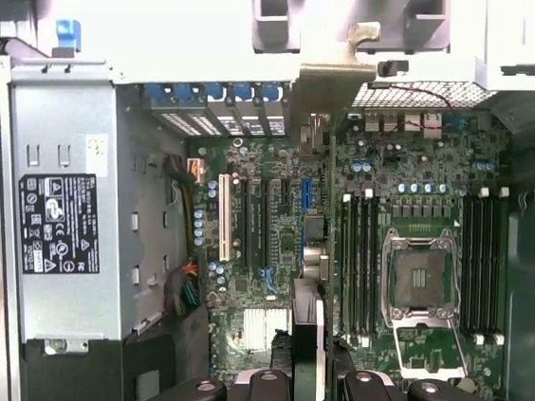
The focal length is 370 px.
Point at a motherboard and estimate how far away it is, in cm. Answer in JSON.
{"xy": [419, 194], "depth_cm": 37.9}
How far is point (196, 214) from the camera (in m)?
0.38
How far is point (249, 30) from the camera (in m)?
0.39
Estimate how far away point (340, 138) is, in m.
0.38
